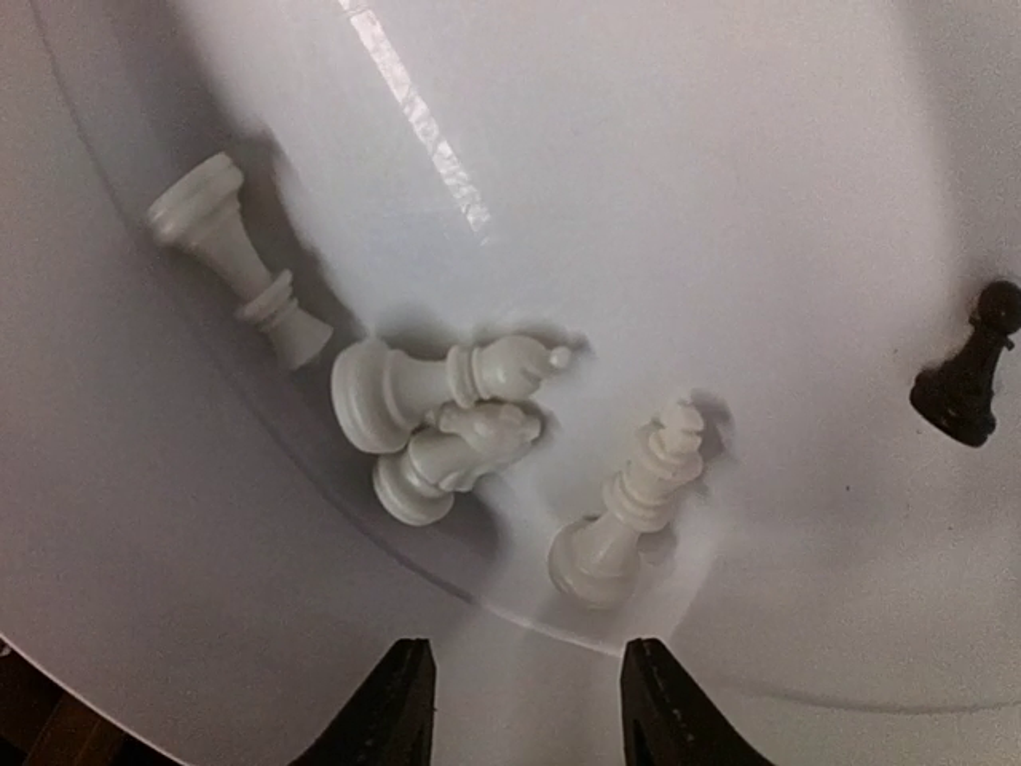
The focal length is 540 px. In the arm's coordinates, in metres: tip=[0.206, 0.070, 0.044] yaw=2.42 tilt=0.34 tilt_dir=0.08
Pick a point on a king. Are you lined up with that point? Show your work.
King: pixel (629, 501)
Going straight down, the gripper lands at: (550, 578)
Offset right in the picture ≈ 0.014 m
Offset up in the picture ≈ 0.023 m
Picture right, in the arm's axes = (cos(yaw), sin(yaw)) = (cos(2.42), sin(2.42)) = (-0.751, 0.661)
Picture up, in the arm's axes = (-sin(yaw), cos(yaw)) = (-0.661, -0.751)
Move = offset right × picture right + offset up × picture up = 0.014 × (-0.751, 0.661) + 0.023 × (-0.661, -0.751) = (-0.026, -0.008) m
New position = tip + move = (0.206, 0.070) + (-0.026, -0.008) = (0.180, 0.062) m
Length of the move = √((-0.026)² + (-0.008)²) = 0.027 m
Lined up (within 0.02 m)? 0.027 ≥ 0.02, so no
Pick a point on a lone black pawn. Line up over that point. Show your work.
Lone black pawn: pixel (967, 385)
Going straight down, the gripper lands at: (550, 578)
Offset right in the picture ≈ 0.063 m
Offset up in the picture ≈ 0.060 m
Picture right, in the arm's axes = (cos(yaw), sin(yaw)) = (cos(2.42), sin(2.42)) = (-0.751, 0.661)
Picture up, in the arm's axes = (-sin(yaw), cos(yaw)) = (-0.661, -0.751)
Move = offset right × picture right + offset up × picture up = 0.063 × (-0.751, 0.661) + 0.060 × (-0.661, -0.751) = (-0.087, -0.003) m
New position = tip + move = (0.206, 0.070) + (-0.087, -0.003) = (0.119, 0.067) m
Length of the move = √((-0.087)² + (-0.003)²) = 0.087 m
Lined up before the move (within 0.02 m)? 0.087 ≥ 0.02, so no
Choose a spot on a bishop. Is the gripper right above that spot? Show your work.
Bishop: pixel (429, 385)
Going straight down, the gripper lands at: (550, 578)
Offset right in the picture ≈ -0.022 m
Offset up in the picture ≈ 0.043 m
Picture right, in the arm's axes = (cos(yaw), sin(yaw)) = (cos(2.42), sin(2.42)) = (-0.751, 0.661)
Picture up, in the arm's axes = (-sin(yaw), cos(yaw)) = (-0.661, -0.751)
Move = offset right × picture right + offset up × picture up = -0.022 × (-0.751, 0.661) + 0.043 × (-0.661, -0.751) = (-0.012, -0.047) m
New position = tip + move = (0.206, 0.070) + (-0.012, -0.047) = (0.194, 0.023) m
Length of the move = √((-0.012)² + (-0.047)²) = 0.049 m
Lined up (within 0.02 m)? 0.049 ≥ 0.02, so no
